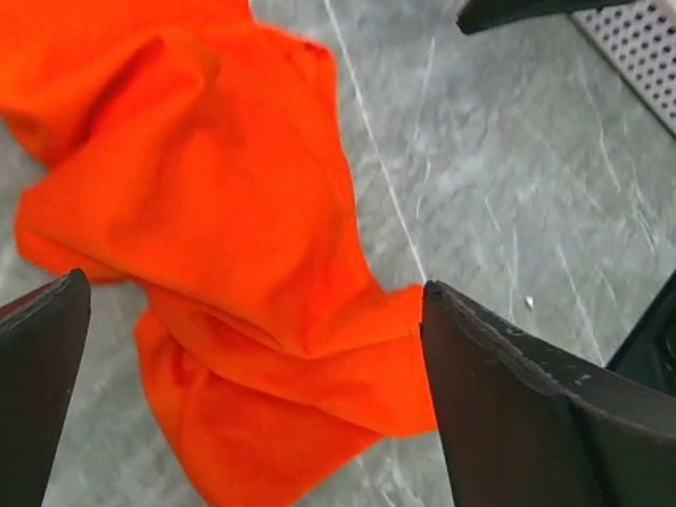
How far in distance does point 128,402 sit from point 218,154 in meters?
0.133

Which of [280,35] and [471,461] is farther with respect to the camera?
[280,35]

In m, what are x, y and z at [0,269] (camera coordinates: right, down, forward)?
(-0.168, 0.008, 0.296)

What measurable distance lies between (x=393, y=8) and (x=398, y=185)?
14.4 cm

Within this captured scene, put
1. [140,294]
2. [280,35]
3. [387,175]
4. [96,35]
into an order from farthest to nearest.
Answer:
[387,175] → [280,35] → [140,294] → [96,35]

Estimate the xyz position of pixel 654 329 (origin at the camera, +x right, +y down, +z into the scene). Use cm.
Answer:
(23.8, 5.7, 49.6)

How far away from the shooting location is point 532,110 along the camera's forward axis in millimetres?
502

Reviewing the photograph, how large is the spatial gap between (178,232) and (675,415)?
0.241 meters

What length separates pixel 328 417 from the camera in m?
0.347

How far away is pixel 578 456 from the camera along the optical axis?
0.076 m

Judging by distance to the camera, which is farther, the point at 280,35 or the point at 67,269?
the point at 280,35

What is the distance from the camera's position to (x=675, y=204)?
0.553m

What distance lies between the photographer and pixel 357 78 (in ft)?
1.409

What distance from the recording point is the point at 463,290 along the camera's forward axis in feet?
1.394

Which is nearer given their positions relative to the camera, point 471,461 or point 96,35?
point 471,461

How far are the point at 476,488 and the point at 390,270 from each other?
0.290 meters

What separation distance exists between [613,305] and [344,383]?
24.7cm

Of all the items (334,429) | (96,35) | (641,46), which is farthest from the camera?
(641,46)

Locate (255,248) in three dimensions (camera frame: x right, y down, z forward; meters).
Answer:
(-0.041, -0.003, 0.303)

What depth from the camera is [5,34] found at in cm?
28.2

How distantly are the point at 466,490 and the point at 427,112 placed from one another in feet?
1.196

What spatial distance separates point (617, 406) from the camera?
0.265 ft

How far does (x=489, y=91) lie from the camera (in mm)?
486
